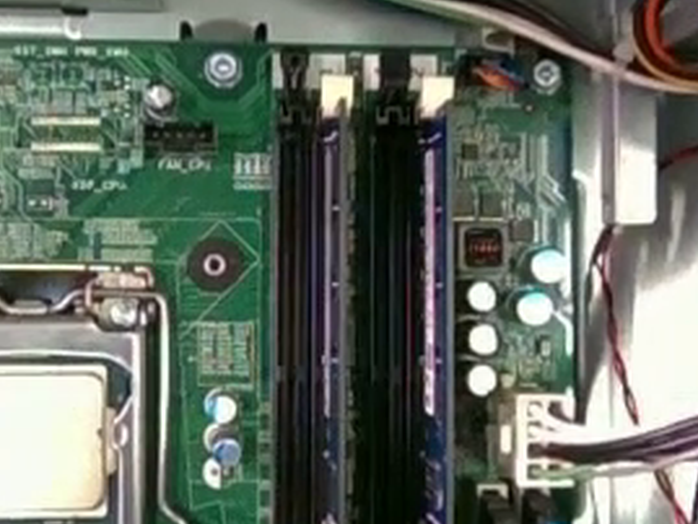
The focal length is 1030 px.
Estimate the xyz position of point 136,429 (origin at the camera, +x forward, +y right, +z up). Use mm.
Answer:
(219, -46, -36)

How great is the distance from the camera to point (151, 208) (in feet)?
0.740

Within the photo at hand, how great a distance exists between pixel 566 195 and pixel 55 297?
4.55 inches

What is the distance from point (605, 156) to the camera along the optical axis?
245 millimetres

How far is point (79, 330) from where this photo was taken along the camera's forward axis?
8.58 inches

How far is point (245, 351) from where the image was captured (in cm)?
22.7

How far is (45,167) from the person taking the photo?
8.80 inches

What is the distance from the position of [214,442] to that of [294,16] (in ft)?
0.325

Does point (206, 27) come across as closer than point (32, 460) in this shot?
No

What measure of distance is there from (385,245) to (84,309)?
0.218 ft

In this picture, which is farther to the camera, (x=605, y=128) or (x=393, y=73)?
(x=605, y=128)

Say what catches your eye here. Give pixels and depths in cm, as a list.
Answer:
- motherboard (120, 164): 22.5 cm
- CPU socket (42, 444): 21.6 cm

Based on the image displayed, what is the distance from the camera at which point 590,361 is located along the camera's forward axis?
245mm

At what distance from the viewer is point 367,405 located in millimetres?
224

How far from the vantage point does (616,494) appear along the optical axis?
0.242 metres

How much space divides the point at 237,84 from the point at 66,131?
39mm

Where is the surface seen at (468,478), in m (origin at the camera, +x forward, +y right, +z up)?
(0.230, 0.026, -0.048)
